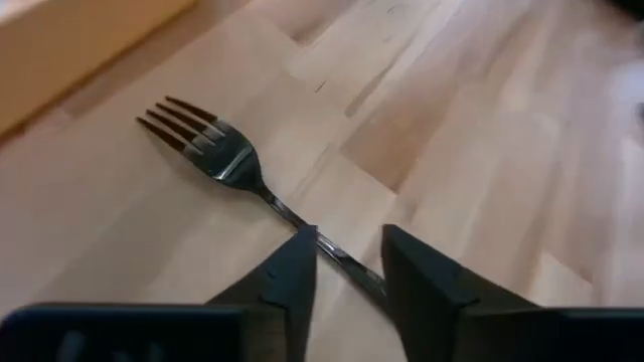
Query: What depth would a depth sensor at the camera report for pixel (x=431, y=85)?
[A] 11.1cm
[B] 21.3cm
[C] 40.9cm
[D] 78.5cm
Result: B
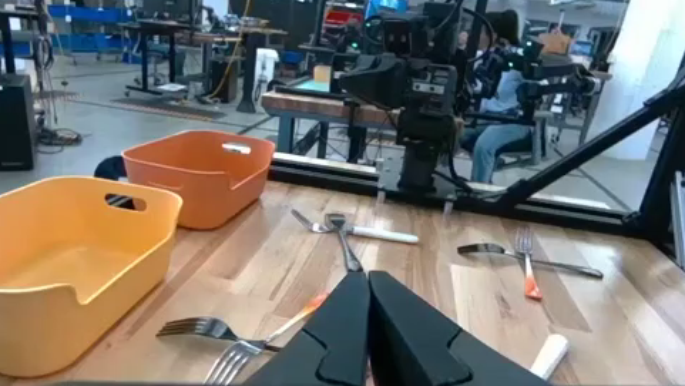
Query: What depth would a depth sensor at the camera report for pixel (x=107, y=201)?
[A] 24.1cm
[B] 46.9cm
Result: B
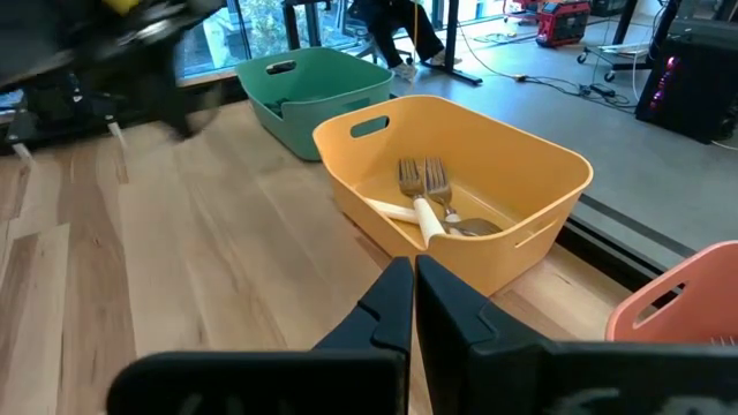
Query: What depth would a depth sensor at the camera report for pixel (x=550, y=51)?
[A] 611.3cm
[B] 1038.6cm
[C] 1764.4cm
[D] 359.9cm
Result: D
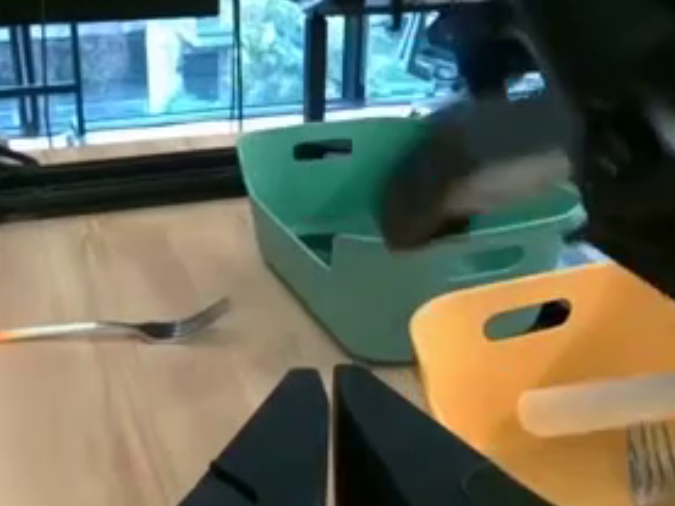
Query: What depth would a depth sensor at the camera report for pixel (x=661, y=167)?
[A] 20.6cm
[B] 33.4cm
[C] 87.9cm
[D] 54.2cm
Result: A
